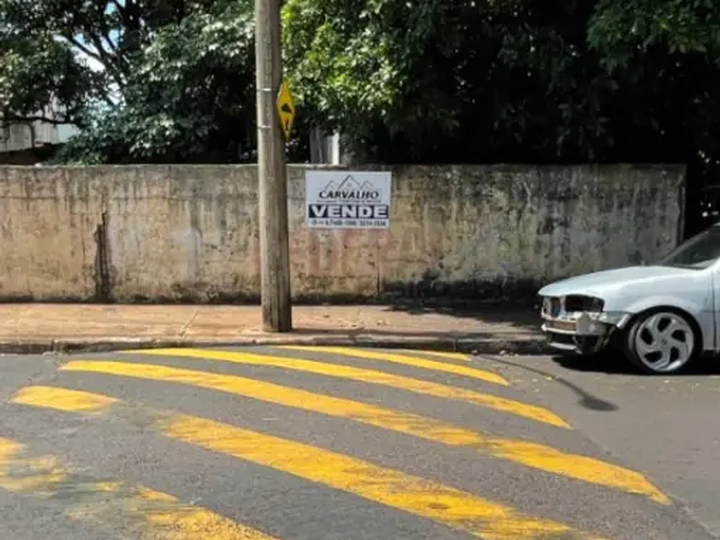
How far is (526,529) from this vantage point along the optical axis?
465 cm

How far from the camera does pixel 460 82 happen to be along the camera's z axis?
12333 millimetres

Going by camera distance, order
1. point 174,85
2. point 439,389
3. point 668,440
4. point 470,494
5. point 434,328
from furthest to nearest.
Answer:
point 174,85 > point 434,328 > point 439,389 > point 668,440 > point 470,494

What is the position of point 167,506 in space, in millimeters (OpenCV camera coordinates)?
(-996, 1228, 4780)

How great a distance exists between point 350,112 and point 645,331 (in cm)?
478

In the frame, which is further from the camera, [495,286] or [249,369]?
[495,286]

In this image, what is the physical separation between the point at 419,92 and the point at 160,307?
4.37 m

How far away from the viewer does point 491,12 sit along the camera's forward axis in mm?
11677

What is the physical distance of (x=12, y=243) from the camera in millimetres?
12492

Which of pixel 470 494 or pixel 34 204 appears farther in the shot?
pixel 34 204

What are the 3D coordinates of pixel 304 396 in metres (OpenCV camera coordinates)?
(-0.44, 1.01, 7.44)

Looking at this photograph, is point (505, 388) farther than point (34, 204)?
No

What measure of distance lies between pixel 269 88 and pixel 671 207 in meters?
5.76

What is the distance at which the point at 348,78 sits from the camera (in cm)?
1150

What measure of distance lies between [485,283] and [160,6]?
8.50 m

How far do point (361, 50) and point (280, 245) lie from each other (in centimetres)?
277

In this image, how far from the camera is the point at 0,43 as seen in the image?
1735 centimetres

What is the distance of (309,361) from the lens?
9.10 metres

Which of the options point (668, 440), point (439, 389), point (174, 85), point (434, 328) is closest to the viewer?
point (668, 440)

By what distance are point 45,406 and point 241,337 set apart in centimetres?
360

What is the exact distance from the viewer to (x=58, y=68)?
661 inches

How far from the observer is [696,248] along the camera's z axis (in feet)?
31.5

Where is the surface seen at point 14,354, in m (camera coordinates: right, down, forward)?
(-3.72, 0.91, 9.91)
